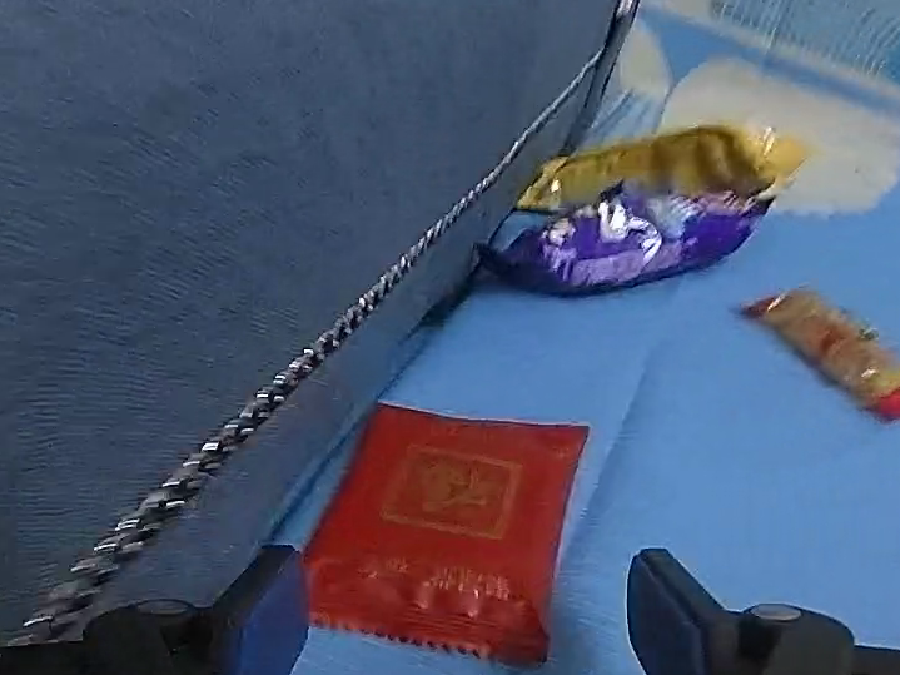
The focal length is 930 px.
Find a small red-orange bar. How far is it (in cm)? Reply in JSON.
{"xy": [834, 356], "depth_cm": 28.9}
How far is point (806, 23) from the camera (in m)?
0.460
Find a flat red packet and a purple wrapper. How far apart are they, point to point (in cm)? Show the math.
Flat red packet: at (450, 522), depth ≈ 20.9 cm
Purple wrapper: at (625, 243), depth ≈ 31.0 cm
Offset across the image ≈ 9.4 cm
Depth offset = 31.0 - 20.9 = 10.1 cm
Distance = √(offset across the image² + depth offset²) = √(9.4² + 10.1²) = 13.8 cm
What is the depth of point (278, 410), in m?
0.182
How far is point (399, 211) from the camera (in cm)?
22.0
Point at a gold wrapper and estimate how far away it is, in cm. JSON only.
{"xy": [664, 160], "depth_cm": 34.8}
